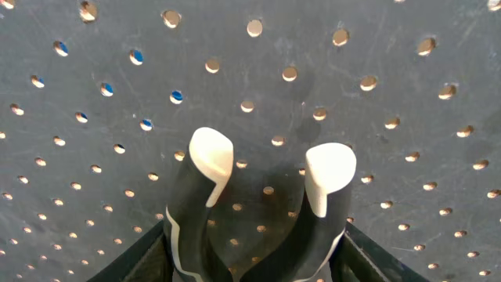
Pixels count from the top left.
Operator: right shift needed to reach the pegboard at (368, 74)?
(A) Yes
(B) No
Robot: (A) Yes
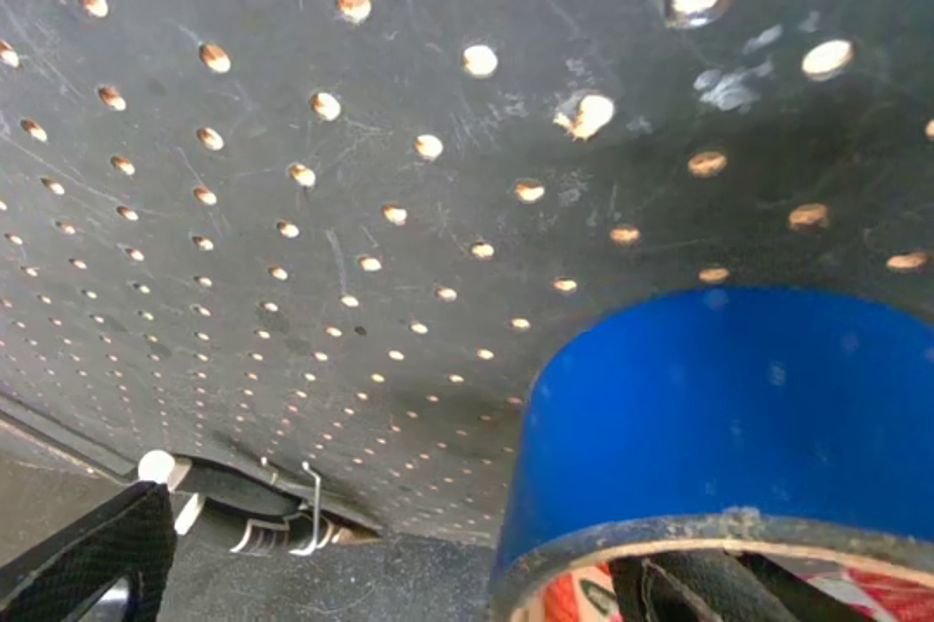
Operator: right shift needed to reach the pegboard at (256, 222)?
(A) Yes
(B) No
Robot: (B) No
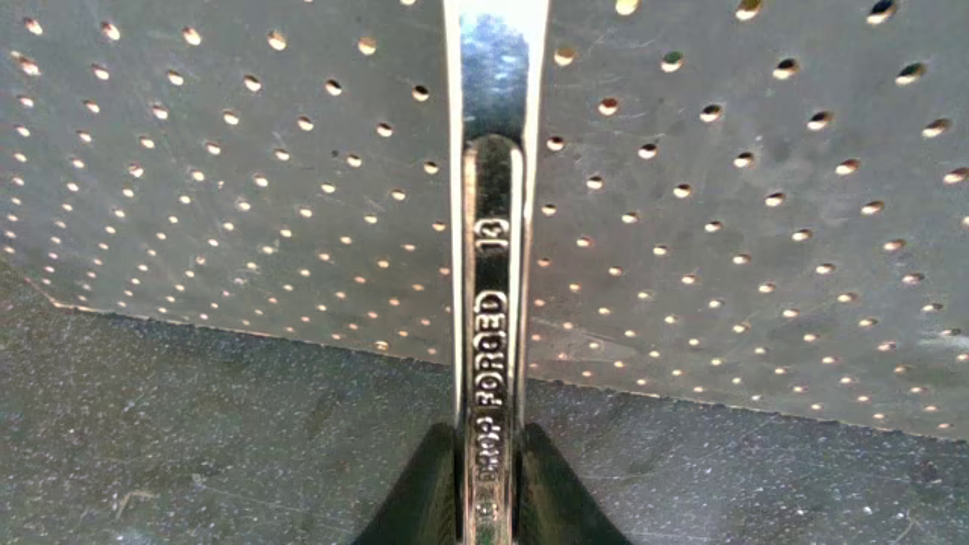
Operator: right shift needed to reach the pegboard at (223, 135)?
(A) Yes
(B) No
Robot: (B) No
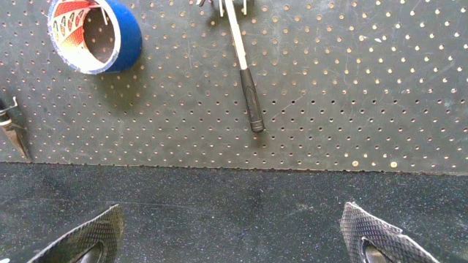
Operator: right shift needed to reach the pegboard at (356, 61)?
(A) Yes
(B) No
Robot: (A) Yes
